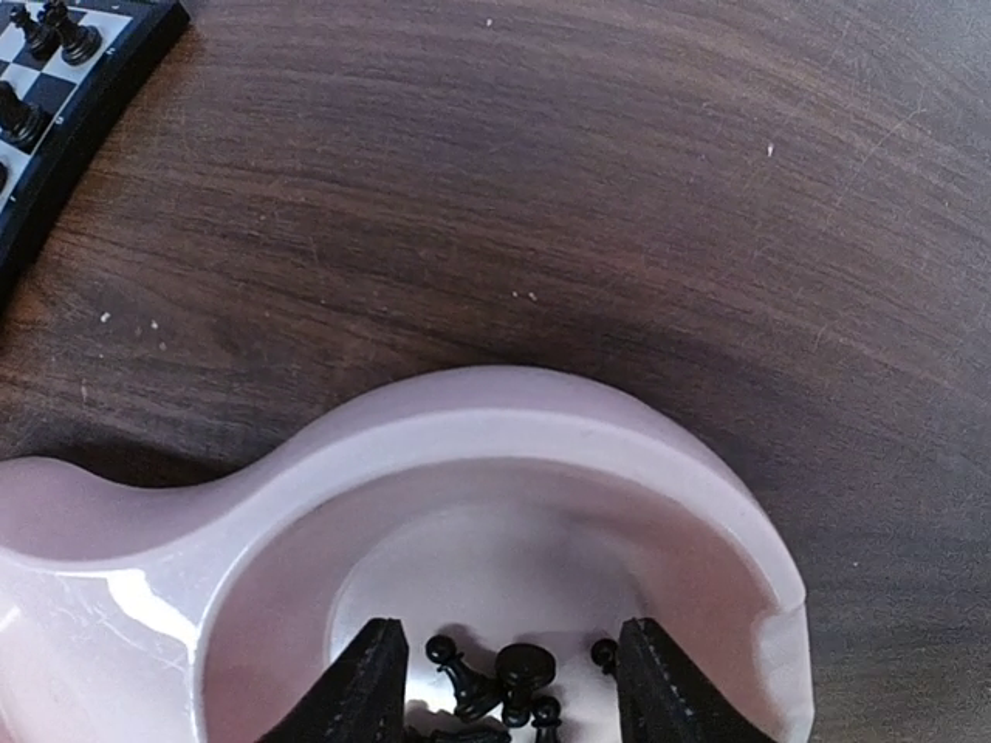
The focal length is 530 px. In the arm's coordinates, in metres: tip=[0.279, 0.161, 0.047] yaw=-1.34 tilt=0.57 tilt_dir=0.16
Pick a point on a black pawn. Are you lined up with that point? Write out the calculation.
Black pawn: at (476, 692)
Spot straight below the gripper: (506, 599)
Error right in the image ≈ -0.008 m
Error up in the image ≈ -0.026 m
Image right, in the arm's axes = (cos(yaw), sin(yaw)) = (cos(-1.34), sin(-1.34)) = (0.229, -0.973)
Image up, in the arm's axes = (-sin(yaw), cos(yaw)) = (0.973, 0.229)
Move = error right * image right + error up * image up = -0.008 * (0.229, -0.973) + (-0.026) * (0.973, 0.229) = (-0.027, 0.002) m
Target = tip + move = (0.279, 0.161) + (-0.027, 0.002) = (0.252, 0.163) m
Distance to move = sqrt((-0.027)^2 + 0.002^2) = 0.027 m
Lined up (within 0.02 m)? 0.027 >= 0.02, so no
